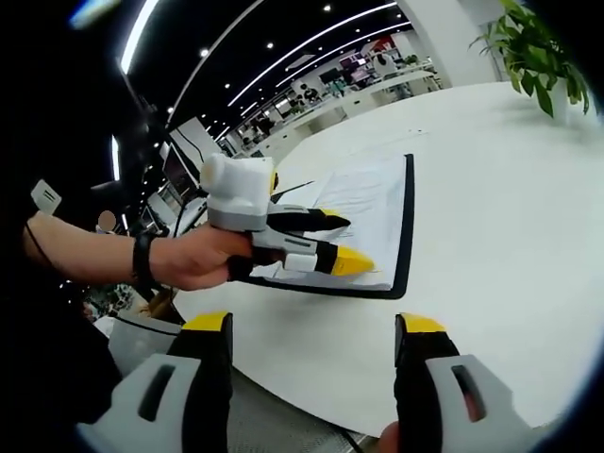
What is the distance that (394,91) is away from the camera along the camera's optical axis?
10.851ft

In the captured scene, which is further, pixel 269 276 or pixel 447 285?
pixel 269 276

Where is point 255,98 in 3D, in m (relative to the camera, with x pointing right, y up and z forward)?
(-1.551, 3.820, 4.686)

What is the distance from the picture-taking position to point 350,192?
369 millimetres

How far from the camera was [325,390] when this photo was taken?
147 mm

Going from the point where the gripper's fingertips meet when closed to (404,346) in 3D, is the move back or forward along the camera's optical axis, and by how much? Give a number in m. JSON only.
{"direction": "back", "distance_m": 0.027}

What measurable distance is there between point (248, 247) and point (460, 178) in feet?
1.040

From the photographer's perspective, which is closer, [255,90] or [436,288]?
[436,288]

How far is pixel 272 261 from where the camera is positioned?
0.214 m

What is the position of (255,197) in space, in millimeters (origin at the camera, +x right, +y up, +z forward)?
(-51, 32, 184)

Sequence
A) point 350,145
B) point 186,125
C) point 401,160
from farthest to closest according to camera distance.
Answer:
point 186,125 → point 350,145 → point 401,160

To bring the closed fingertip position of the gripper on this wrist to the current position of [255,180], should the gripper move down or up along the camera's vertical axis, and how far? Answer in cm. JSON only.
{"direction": "up", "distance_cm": 11.0}

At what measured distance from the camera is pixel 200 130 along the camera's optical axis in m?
4.086

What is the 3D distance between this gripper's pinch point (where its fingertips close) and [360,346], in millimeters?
80

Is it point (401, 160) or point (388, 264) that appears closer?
point (388, 264)

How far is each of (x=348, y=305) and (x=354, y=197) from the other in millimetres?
203

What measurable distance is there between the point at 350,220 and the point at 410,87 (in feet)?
16.301

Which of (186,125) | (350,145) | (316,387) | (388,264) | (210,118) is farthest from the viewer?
(210,118)

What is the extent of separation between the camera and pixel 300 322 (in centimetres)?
22.9

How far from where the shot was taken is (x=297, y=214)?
267 mm

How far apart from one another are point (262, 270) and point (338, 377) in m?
0.230

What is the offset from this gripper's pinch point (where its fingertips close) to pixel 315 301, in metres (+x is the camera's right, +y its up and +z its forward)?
(0.004, -0.027, 0.116)

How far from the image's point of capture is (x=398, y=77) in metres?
1.936

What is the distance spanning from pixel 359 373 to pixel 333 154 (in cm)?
62.6

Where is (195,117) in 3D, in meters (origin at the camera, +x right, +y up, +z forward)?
(-3.025, 3.036, 4.066)

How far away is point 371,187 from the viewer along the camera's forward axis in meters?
0.344

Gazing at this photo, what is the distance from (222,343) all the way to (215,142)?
17.412 ft
